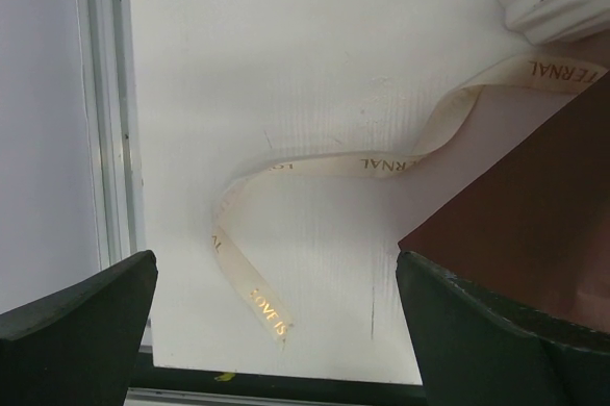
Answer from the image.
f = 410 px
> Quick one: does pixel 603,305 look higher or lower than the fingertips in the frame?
Pixel 603,305 is lower in the frame.
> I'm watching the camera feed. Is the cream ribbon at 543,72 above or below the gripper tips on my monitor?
In the picture, the cream ribbon at 543,72 is above the gripper tips.
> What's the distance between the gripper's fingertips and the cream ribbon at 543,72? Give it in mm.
It measures 278 mm.
